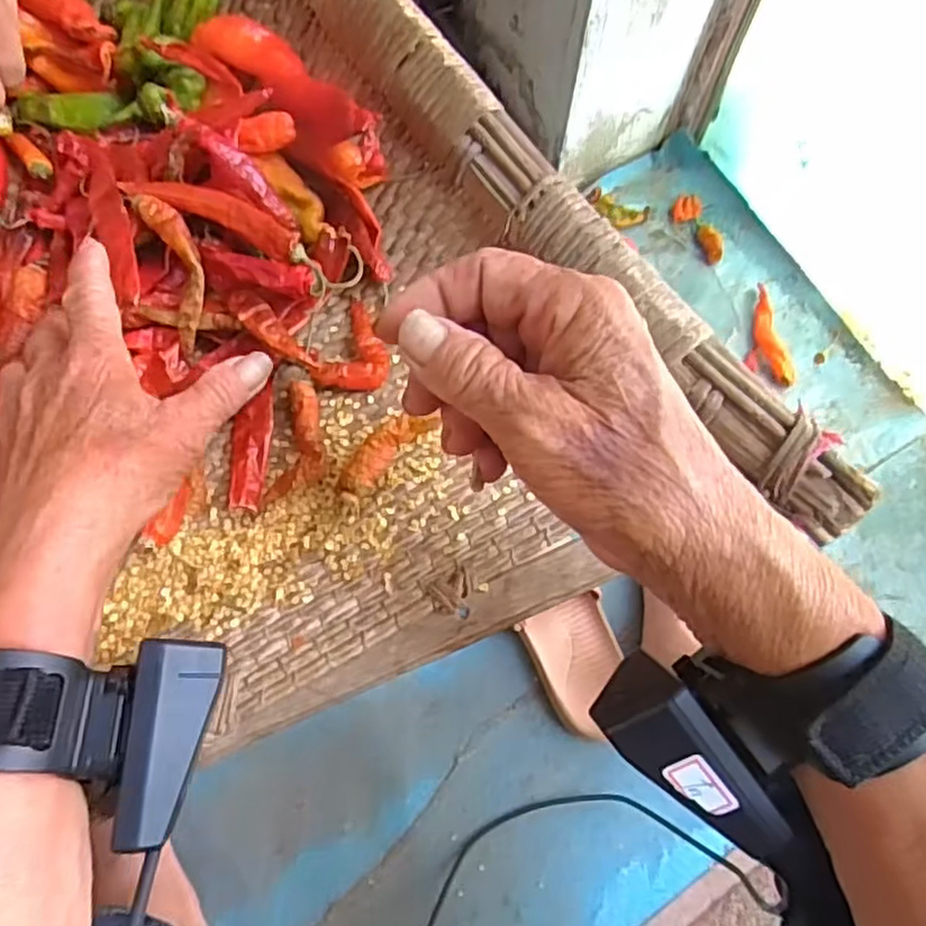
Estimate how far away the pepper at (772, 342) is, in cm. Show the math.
Edge pixels: (758, 286), (793, 385)
Actual size ≈ 12.6 cm
Size in pixels = √((793 - 758)² + (385 - 286)²) = 105 px
Focal length ≈ 710 px
Distance from the camera = focal length · actual size / size in pixels = 710 · 12.6 / 105 = 85.2 cm
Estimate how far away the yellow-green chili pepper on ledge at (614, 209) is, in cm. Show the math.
Edge pixels: (586, 195), (647, 220)
Actual size ≈ 8.3 cm
Size in pixels = √((647 - 586)² + (220 - 195)²) = 66 px
Distance from the camera = focal length · actual size / size in pixels = 710 · 8.3 / 66 = 89.3 cm
